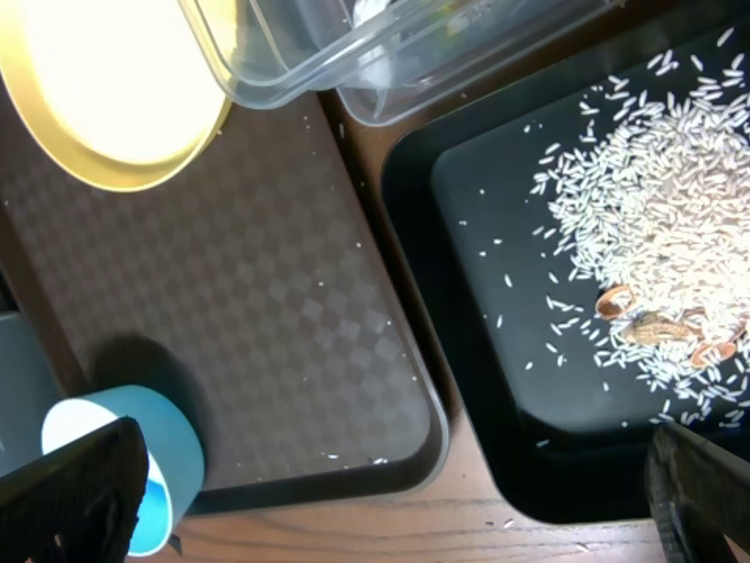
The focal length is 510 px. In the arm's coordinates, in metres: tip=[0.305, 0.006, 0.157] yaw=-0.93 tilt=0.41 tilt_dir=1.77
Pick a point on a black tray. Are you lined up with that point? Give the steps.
Black tray: at (569, 482)
Going straight down, the gripper lands at: (516, 273)
Offset right in the picture: about 0.033 m
Offset up in the picture: about -0.100 m
Picture right, in the arm's axes = (cos(yaw), sin(yaw)) = (cos(-0.93), sin(-0.93)) = (0.598, -0.802)
Picture up, in the arm's axes = (-sin(yaw), cos(yaw)) = (0.802, 0.598)
Move = offset right * picture right + offset up * picture up = 0.033 * (0.598, -0.802) + (-0.100) * (0.802, 0.598) = (-0.060, -0.086) m
Goal = tip + move = (0.305, 0.006) + (-0.060, -0.086) = (0.245, -0.080) m
Length of the move = sqrt((-0.060)^2 + (-0.086)^2) = 0.105 m
Lined up (within 0.02 m)? 0.105 >= 0.02, so no
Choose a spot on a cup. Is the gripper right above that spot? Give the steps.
Cup: at (78, 415)
Going straight down, the gripper lands at: (516, 273)
Offset right in the picture: about -0.270 m
Offset up in the picture: about -0.113 m
Picture right, in the arm's axes = (cos(yaw), sin(yaw)) = (cos(-0.93), sin(-0.93)) = (0.598, -0.802)
Picture up, in the arm's axes = (-sin(yaw), cos(yaw)) = (0.802, 0.598)
Move = offset right * picture right + offset up * picture up = -0.270 * (0.598, -0.802) + (-0.113) * (0.802, 0.598) = (-0.252, 0.149) m
Goal = tip + move = (0.305, 0.006) + (-0.252, 0.149) = (0.053, 0.155) m
Length of the move = sqrt((-0.252)^2 + 0.149^2) = 0.293 m
Lined up (within 0.02 m)? 0.293 >= 0.02, so no
